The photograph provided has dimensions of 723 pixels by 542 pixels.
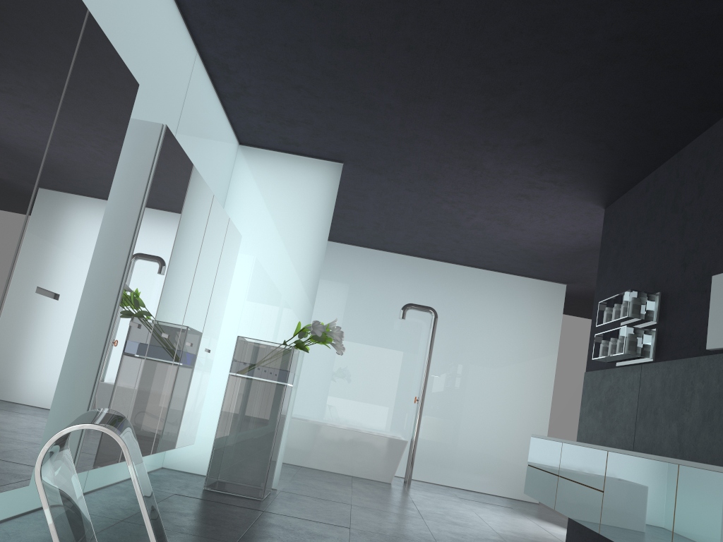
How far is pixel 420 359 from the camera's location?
10805 mm

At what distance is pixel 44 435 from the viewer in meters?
3.67

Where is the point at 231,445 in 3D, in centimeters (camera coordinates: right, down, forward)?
(-125, 155, 602)

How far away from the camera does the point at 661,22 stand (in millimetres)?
4033

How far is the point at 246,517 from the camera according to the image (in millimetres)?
5079

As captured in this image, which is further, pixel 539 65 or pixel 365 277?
pixel 365 277

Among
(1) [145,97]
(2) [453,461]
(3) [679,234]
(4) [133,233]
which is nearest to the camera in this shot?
(4) [133,233]

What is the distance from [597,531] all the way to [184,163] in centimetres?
379

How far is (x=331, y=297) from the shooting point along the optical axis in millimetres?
10993

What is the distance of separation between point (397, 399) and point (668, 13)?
778 centimetres

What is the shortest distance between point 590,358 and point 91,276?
5253 mm

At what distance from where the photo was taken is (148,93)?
4.64 meters

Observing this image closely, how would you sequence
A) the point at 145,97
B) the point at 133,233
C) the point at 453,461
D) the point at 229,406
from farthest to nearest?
1. the point at 453,461
2. the point at 229,406
3. the point at 145,97
4. the point at 133,233

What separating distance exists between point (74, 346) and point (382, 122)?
3674 mm

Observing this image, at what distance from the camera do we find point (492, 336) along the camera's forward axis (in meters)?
10.9

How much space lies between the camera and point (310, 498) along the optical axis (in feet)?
21.6

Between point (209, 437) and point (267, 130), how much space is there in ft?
11.2

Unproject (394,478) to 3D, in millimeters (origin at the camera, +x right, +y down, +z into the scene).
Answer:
(533, 3144, 10168)

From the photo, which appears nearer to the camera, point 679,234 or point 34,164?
point 34,164

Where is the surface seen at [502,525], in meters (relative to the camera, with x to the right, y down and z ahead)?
(1.64, 2.80, 7.27)

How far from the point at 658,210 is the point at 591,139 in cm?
94

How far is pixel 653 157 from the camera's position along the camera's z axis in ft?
19.2
